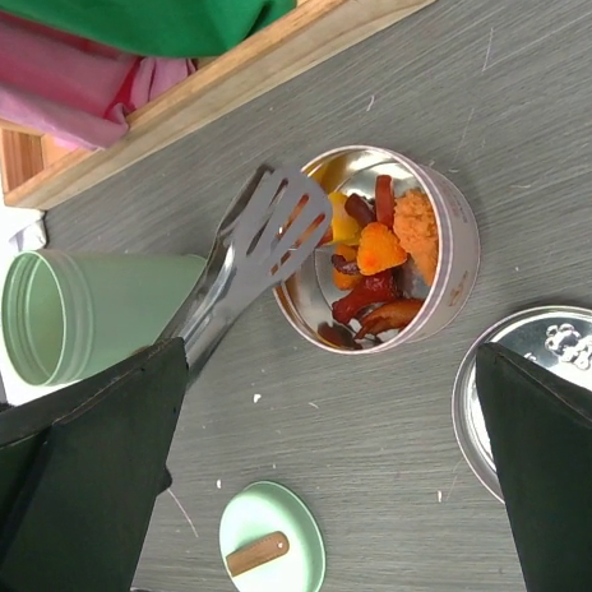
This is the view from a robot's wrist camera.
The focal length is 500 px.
1. The tin lid at pixel [579, 343] or the food at pixel [415, 222]: which one is nearer the fingertips? Use a full sentence.
If you compare the tin lid at pixel [579, 343] and the food at pixel [415, 222], the one nearest the gripper jaws is the food.
2. how far in front of the tool tip is the green lid at pixel [264, 508], along the approach
Use a full sentence.
The forward distance from the fingertips along the tool axis to the green lid at pixel [264, 508] is 2.0 inches.
3. Side of the green lid at pixel [264, 508] with respect to the end effector: left or right? Use a full sentence.
From the hand's current position, the green lid at pixel [264, 508] is to the left.
